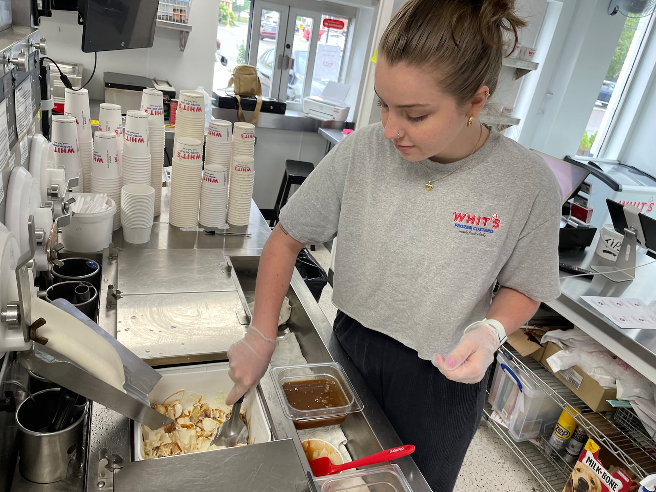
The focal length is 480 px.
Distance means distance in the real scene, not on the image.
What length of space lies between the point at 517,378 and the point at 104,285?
1.99 metres

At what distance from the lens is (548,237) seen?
1.18 meters

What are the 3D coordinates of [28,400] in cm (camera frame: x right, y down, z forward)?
(-63, 32, 101)

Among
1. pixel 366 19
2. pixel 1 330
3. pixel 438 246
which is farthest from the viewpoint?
pixel 366 19

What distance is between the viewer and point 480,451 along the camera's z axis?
256 centimetres

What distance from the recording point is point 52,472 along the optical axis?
974 mm

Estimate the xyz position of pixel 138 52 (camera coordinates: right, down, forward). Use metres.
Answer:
(-1.62, -1.66, 4.13)

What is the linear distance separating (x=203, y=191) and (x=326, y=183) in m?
0.90

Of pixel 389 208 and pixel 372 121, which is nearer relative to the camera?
pixel 389 208

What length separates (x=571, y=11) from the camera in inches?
168

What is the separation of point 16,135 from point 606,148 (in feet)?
18.2

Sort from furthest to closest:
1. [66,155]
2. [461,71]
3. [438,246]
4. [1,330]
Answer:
[66,155] → [438,246] → [461,71] → [1,330]

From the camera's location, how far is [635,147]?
4.98 metres

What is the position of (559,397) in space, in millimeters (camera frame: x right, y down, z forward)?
(1072, 701, 2238)

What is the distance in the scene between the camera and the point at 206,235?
202 centimetres

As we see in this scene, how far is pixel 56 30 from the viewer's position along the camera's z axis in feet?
12.4

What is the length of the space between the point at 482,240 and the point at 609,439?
4.61 ft

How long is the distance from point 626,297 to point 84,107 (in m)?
2.47

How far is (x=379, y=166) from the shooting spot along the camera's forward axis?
1.22 meters

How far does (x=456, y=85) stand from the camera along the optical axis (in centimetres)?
101

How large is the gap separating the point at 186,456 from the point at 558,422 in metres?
2.05

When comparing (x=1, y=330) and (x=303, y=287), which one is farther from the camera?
(x=303, y=287)

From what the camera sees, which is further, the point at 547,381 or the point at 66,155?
the point at 547,381
